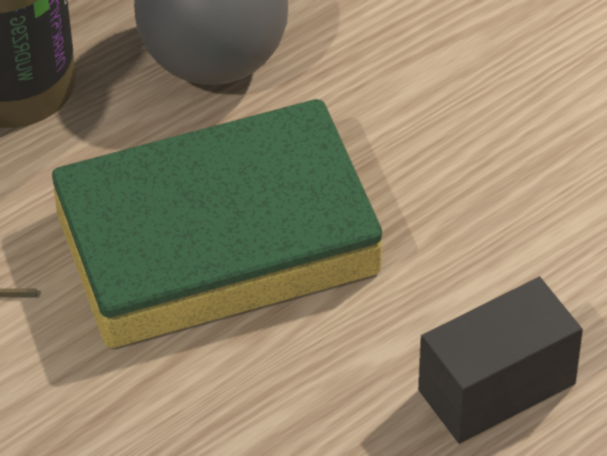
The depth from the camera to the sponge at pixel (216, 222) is 0.925 metres.
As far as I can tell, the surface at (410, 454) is 0.895 metres from the camera.
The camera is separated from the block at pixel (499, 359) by 0.879 metres.
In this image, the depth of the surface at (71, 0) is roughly 1.022 metres.
